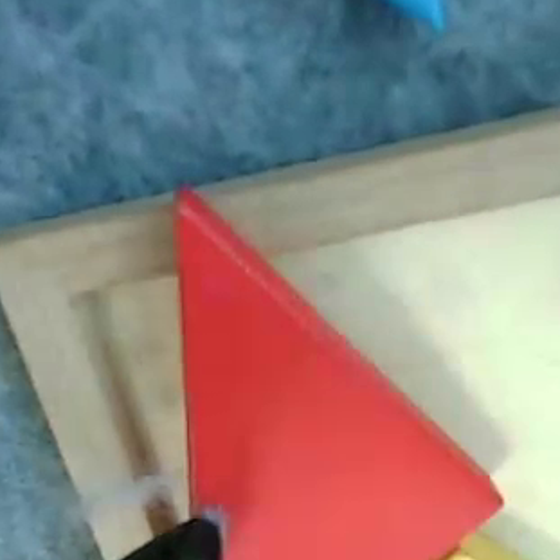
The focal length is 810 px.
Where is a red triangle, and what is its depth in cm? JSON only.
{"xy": [337, 483], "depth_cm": 11.7}
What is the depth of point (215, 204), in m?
0.108
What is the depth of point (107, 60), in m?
0.109
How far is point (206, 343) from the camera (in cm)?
10.6
